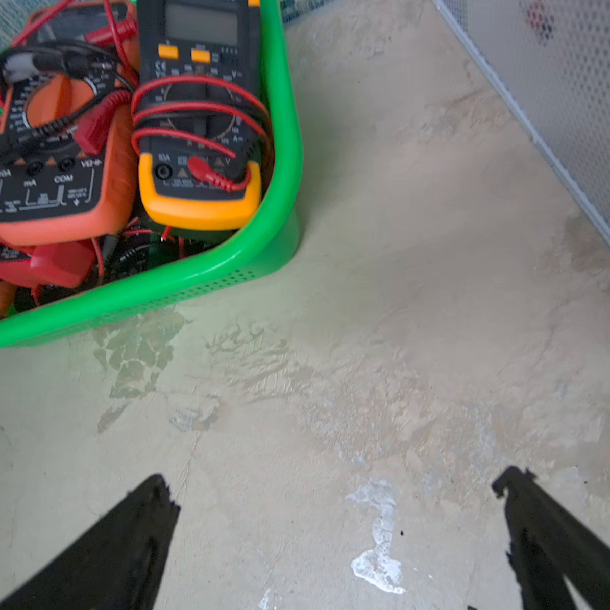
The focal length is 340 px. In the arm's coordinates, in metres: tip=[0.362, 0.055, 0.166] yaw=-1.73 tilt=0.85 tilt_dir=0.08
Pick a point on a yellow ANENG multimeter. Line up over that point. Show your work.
Yellow ANENG multimeter: at (200, 141)
Where the gripper would land: (397, 463)
Offset right in the image ≈ -0.084 m
Offset up in the image ≈ 0.155 m
Image right, in the arm's axes = (cos(yaw), sin(yaw)) = (cos(-1.73), sin(-1.73)) = (-0.159, -0.987)
Image up, in the arm's axes = (-sin(yaw), cos(yaw)) = (0.987, -0.159)
Move = offset right × image right + offset up × image up = -0.084 × (-0.159, -0.987) + 0.155 × (0.987, -0.159) = (0.166, 0.058) m
Goal = tip + move = (0.362, 0.055) + (0.166, 0.058) = (0.528, 0.113) m
Distance to move = √(0.166² + 0.058²) = 0.176 m
Already lined up (within 0.02 m)? 0.176 ≥ 0.02, so no
